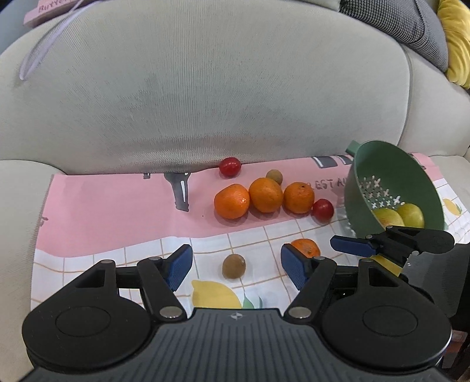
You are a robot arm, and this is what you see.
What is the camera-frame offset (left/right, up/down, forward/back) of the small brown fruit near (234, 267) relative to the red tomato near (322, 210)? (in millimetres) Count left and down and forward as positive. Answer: 119, 57, -55
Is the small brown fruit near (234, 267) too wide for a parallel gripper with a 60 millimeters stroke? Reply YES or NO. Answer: NO.
